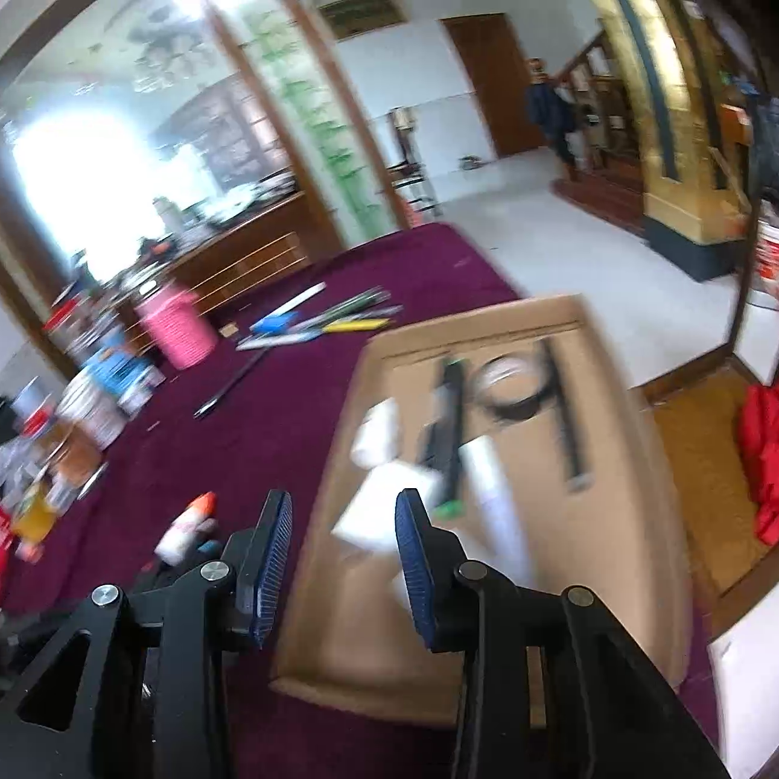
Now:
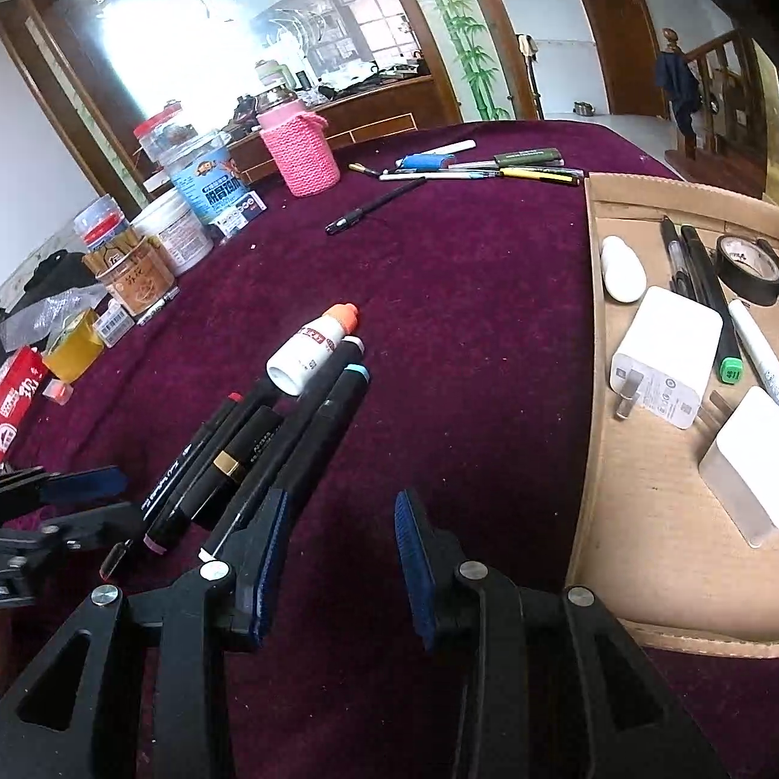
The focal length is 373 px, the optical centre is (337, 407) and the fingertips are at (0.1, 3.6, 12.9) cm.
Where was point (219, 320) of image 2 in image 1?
[134, 501]
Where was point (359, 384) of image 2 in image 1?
[212, 555]
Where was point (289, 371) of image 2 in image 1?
[171, 553]
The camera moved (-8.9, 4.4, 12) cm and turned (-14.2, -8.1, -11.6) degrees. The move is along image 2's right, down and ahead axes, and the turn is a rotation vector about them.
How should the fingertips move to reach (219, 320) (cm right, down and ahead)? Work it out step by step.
Same point in image 1: (134, 501)
Lens distortion: too large to triangulate
Depth by eye ≈ 32.4 cm
Right of the camera ≈ -10.8 cm
Down from the camera ≈ -8.0 cm
From the fingertips = (right, down, depth) - fingertips = (-10.8, -8.0, 32.4) - (0.1, 3.6, 12.9) = (-10.9, -11.6, 19.5) cm
Between the fingers? no
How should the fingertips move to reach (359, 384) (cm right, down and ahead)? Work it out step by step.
Same point in image 1: (212, 555)
Lens distortion: too large to triangulate
Depth by eye ≈ 19.5 cm
Right of the camera = (x - centre x) * depth / focal length = (359 - 337) * 19.5 / 373 = 1.2 cm
Down from the camera = (y - centre y) * depth / focal length = (384 - 407) * 19.5 / 373 = -1.2 cm
From the fingertips = (right, down, depth) - fingertips = (1.2, -1.2, 19.5) - (0.1, 3.6, 12.9) = (1.1, -4.8, 6.6) cm
Between the fingers? no
